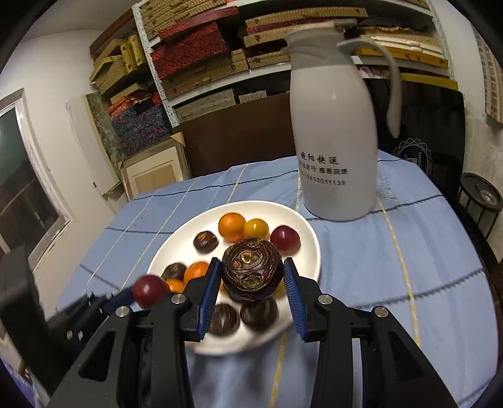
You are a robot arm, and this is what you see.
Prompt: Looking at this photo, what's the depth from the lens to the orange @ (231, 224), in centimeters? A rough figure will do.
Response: 29 centimeters

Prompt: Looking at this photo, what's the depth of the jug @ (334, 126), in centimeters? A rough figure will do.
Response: 21 centimeters

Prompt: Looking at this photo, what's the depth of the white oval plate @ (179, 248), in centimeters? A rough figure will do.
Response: 32 centimeters

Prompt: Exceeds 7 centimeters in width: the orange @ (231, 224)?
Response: nope

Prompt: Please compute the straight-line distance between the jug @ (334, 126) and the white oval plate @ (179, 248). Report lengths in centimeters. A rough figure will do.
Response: 31 centimeters

